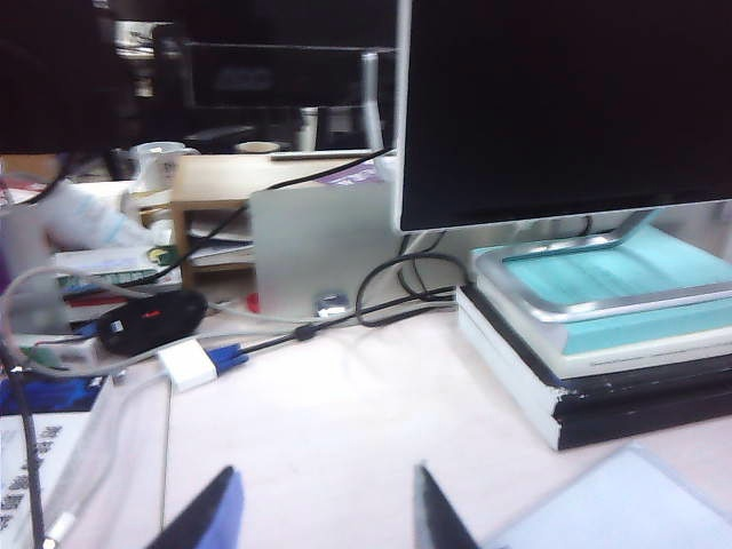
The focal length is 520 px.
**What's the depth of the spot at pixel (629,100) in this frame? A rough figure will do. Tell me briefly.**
The range from the camera to the spot at pixel (629,100) is 43 centimeters.

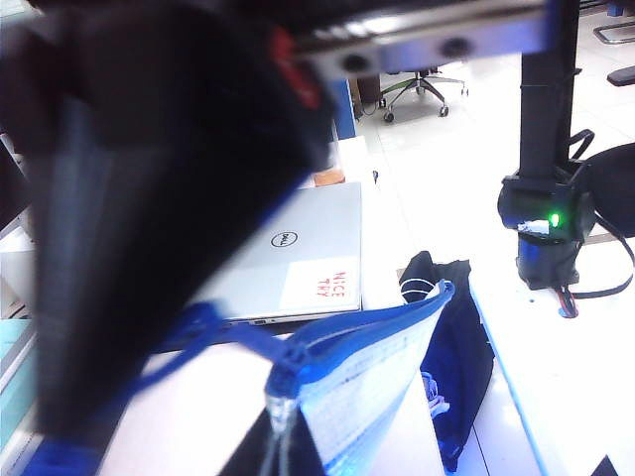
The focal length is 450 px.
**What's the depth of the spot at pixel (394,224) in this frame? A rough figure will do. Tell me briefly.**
The range from the camera to the spot at pixel (394,224) is 247 centimeters.

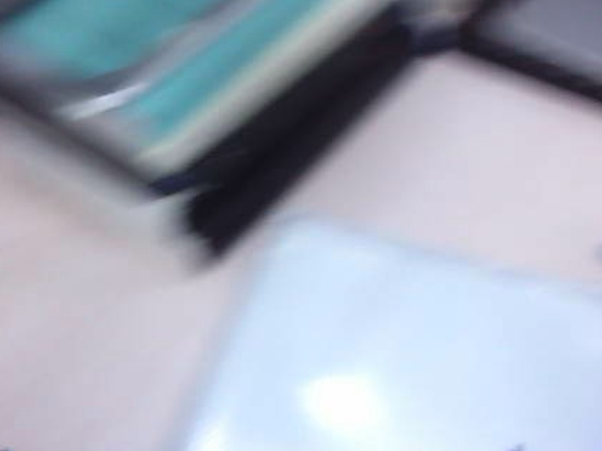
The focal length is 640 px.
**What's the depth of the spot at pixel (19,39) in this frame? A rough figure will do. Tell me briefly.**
The range from the camera to the spot at pixel (19,39) is 40 centimeters.

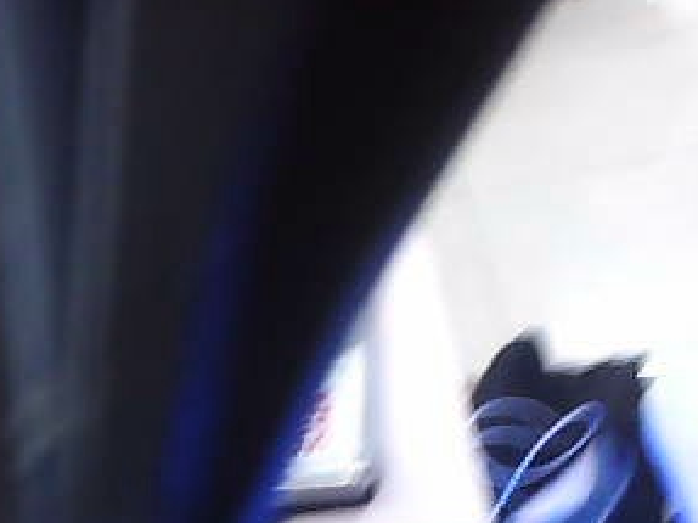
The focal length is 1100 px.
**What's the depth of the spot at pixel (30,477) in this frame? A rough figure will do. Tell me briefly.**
The range from the camera to the spot at pixel (30,477) is 7 centimeters.

